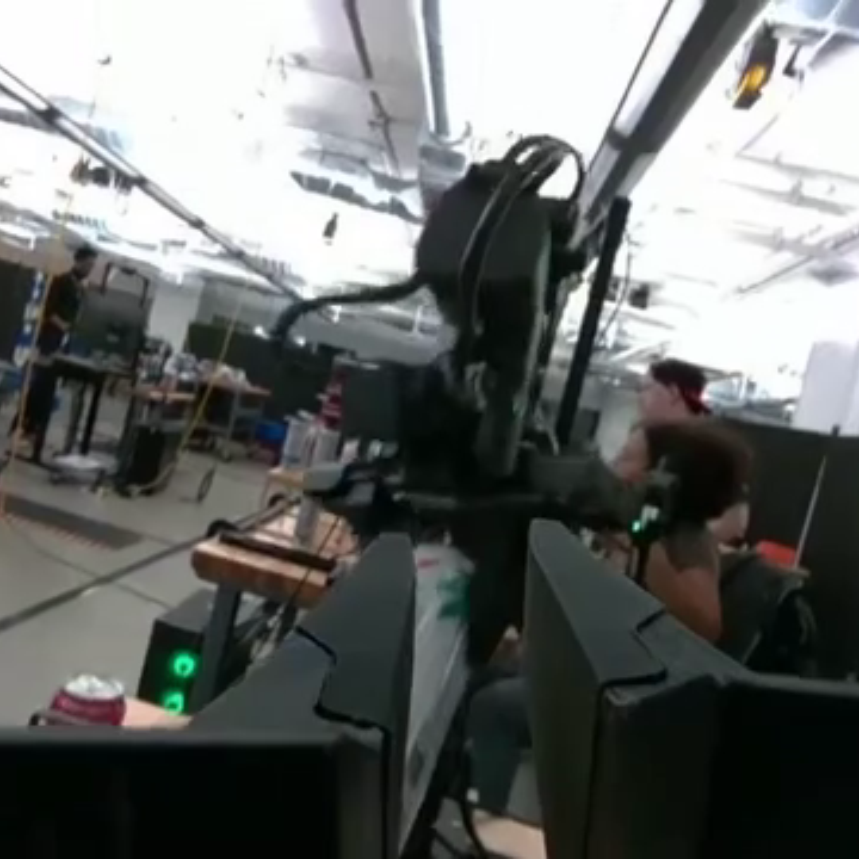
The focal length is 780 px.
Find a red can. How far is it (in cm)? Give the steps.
Location: (91, 695)
Edges: (56, 692), (125, 707)
Apparent size = sqrt((125 - 56)^2 + (707 - 692)^2) = 71 px
True size ≈ 6.1 cm
Distance from the camera = focal length * true size / apparent size = 780 * 6.1 / 71 = 67.0 cm
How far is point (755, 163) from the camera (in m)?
3.982
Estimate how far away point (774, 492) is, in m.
3.923
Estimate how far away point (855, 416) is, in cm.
445.6
